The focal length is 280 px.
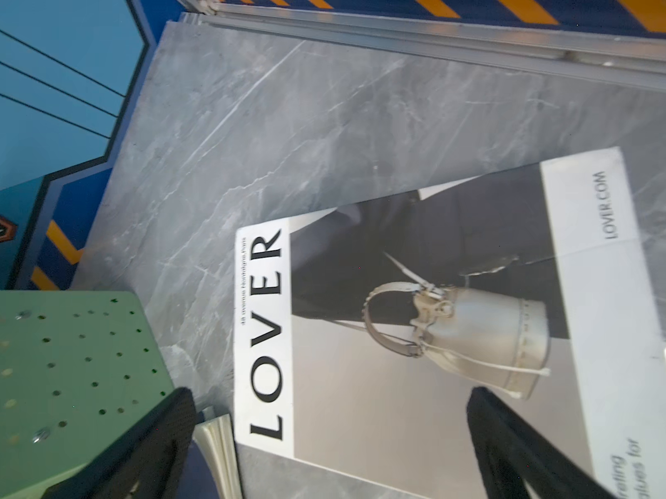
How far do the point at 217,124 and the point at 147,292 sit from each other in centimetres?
24.1

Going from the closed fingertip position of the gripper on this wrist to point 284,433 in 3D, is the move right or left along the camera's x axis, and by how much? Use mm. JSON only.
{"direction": "left", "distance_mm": 34}

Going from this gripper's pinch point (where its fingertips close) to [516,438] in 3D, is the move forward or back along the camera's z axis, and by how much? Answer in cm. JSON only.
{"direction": "back", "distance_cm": 2.3}

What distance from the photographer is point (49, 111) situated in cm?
41.5

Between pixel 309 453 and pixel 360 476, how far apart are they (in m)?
0.039

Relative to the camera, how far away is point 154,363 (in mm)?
345

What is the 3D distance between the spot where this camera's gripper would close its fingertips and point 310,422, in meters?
0.130

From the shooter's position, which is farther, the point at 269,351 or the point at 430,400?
the point at 269,351

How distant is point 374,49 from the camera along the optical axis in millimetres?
260

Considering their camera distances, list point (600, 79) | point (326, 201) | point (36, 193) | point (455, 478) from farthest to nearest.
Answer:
point (36, 193) → point (326, 201) → point (600, 79) → point (455, 478)

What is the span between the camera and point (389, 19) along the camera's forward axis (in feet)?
0.991

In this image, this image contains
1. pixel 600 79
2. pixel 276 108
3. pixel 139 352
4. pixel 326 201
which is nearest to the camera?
pixel 600 79

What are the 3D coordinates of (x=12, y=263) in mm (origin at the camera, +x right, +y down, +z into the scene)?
(-534, 22, 460)

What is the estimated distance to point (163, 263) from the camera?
0.384 m

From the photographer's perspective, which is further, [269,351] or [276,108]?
[276,108]

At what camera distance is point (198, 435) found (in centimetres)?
26.0

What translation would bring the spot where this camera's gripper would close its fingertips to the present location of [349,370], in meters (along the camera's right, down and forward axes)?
(0.013, 0.029, 0.099)

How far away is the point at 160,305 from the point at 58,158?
308 millimetres

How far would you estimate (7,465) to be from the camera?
205 millimetres

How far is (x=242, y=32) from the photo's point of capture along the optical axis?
1.178 feet

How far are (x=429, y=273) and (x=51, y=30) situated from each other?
58.7cm

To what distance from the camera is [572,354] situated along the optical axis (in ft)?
0.457

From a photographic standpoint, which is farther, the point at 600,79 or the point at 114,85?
the point at 114,85

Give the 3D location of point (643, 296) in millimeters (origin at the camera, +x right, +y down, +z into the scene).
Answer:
(140, 20, 129)

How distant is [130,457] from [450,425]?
15.5cm

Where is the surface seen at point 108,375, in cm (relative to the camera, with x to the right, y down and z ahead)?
(-23.9, 12.5, 29.7)

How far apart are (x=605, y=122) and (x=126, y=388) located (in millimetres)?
461
